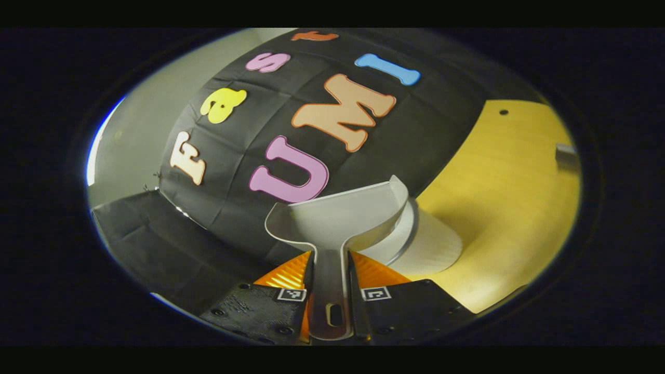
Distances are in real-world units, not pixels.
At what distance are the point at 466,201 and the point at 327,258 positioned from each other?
19.35 inches

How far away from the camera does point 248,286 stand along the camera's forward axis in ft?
0.221

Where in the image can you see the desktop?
(499, 197)

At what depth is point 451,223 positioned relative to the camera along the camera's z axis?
0.398 m

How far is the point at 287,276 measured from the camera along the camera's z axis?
0.288ft

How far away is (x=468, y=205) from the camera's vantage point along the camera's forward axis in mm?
367

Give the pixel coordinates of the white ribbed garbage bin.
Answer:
(434,244)

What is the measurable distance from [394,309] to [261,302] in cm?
6.1

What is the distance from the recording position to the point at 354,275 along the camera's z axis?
8.9 centimetres

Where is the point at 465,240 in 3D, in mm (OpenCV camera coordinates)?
(356, 146, 316)

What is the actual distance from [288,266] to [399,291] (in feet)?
0.243

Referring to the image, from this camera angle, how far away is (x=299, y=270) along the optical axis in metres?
0.096

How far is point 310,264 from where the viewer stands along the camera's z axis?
0.360 ft

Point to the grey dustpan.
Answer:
(340, 216)

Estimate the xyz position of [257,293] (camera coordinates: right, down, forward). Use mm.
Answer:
(-37, 59, 63)

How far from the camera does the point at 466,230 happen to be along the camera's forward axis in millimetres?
328

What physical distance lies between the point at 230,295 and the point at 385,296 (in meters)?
0.077

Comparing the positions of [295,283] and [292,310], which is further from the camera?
[295,283]

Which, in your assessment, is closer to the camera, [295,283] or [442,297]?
[442,297]
